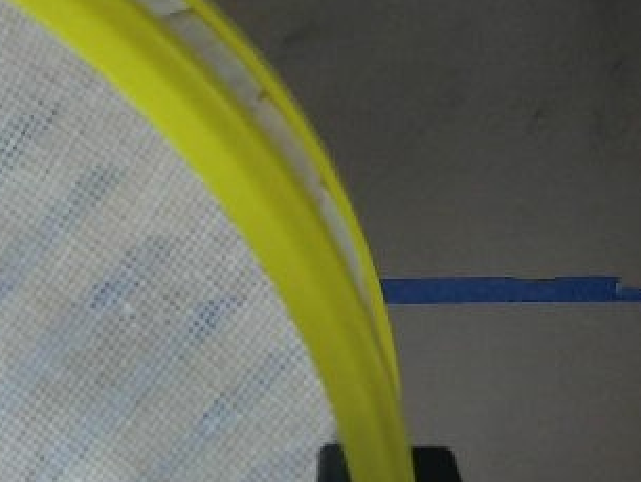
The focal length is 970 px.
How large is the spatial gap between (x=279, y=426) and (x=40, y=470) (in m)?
0.047

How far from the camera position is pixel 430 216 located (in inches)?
13.96

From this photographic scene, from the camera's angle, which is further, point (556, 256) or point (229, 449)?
point (556, 256)

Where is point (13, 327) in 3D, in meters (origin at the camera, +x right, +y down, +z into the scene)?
(-0.054, 0.015, 0.172)

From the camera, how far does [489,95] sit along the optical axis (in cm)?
34.0

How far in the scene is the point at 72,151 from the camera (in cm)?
15.5

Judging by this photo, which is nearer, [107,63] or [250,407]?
[107,63]

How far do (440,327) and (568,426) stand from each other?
2.49 inches

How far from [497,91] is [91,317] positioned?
21.0cm

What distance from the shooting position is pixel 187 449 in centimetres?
16.9

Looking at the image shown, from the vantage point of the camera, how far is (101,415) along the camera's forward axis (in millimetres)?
173

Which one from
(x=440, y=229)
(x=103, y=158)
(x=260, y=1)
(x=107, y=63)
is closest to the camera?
(x=107, y=63)

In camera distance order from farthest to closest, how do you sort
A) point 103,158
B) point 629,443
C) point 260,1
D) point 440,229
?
1. point 629,443
2. point 440,229
3. point 260,1
4. point 103,158

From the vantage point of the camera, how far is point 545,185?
1.147 feet

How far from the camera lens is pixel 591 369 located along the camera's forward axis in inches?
14.60

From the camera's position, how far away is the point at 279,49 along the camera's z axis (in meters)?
0.338

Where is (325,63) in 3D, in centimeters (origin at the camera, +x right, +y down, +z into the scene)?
(0.2, -6.3, 33.9)

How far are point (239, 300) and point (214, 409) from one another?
2.1 centimetres

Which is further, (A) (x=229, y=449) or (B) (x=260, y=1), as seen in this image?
(B) (x=260, y=1)

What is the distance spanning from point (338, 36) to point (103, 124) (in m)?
0.196

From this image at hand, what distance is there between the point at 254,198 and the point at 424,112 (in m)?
0.241

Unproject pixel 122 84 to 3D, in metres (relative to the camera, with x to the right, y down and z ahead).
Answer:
(-0.022, -0.017, 0.107)

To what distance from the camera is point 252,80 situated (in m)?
0.120
